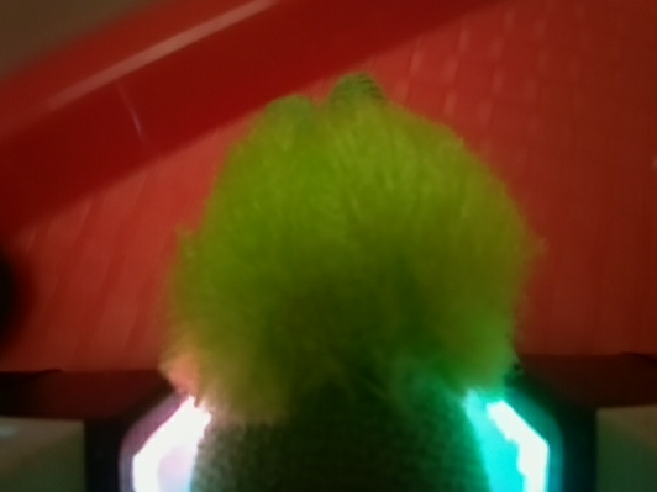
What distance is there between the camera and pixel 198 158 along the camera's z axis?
8.7 centimetres

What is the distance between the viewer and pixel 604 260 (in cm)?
8.1

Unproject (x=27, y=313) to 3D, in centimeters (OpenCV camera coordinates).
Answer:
(-6.2, 1.4, 7.9)

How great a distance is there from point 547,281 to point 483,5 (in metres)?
0.065

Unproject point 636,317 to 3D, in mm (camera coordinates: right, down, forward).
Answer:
(62, 14, 78)

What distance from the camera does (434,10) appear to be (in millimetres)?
92

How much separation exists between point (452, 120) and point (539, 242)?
0.103 feet

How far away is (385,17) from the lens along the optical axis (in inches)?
3.56

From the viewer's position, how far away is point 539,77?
90 millimetres

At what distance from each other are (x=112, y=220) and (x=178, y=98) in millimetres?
29

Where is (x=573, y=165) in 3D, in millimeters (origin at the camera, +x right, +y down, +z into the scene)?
(52, -17, 85)

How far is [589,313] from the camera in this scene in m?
0.078

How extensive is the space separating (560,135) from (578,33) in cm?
2.8

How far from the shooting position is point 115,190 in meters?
0.085

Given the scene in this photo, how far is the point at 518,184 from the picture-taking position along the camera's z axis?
8.5cm

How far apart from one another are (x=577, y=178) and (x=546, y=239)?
0.63 inches

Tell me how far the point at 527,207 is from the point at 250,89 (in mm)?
64

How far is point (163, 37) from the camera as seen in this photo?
0.084 m
